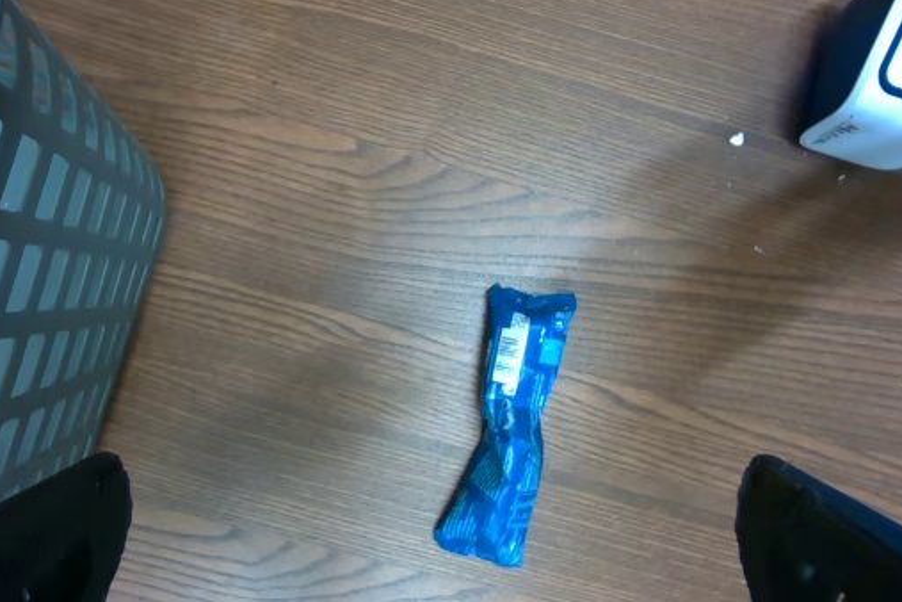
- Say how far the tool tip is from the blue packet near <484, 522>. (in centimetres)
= 31.5
